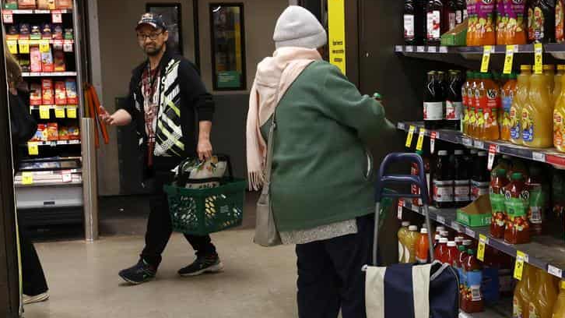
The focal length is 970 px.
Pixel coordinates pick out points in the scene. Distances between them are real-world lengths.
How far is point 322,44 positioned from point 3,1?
488 centimetres

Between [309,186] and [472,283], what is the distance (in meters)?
1.01

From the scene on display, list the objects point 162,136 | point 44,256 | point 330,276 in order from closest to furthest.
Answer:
point 330,276
point 162,136
point 44,256

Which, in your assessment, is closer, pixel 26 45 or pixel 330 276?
pixel 330 276

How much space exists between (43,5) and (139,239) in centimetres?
223

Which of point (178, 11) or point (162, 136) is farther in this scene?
point (178, 11)

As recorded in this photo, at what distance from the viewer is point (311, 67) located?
4.47 m

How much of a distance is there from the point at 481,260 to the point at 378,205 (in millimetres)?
618

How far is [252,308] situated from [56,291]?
5.00 feet

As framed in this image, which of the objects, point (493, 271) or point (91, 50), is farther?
point (91, 50)

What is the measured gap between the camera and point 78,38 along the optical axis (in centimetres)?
893

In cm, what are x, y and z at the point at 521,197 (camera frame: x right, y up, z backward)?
(107, -17, -432)

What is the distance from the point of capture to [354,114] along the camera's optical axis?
4.37m

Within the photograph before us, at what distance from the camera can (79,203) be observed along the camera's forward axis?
8.80m

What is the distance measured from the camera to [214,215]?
678cm

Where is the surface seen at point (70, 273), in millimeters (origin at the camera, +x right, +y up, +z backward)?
(-1588, -858, -7425)

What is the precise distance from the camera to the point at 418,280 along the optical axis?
13.5ft

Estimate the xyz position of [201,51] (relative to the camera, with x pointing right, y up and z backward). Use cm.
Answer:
(-96, 128, -1182)

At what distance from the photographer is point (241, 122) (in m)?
11.8

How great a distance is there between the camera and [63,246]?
8.52m

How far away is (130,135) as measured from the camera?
11.4 m

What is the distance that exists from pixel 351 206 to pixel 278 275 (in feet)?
8.93

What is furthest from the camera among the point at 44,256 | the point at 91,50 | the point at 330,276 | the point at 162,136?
the point at 91,50
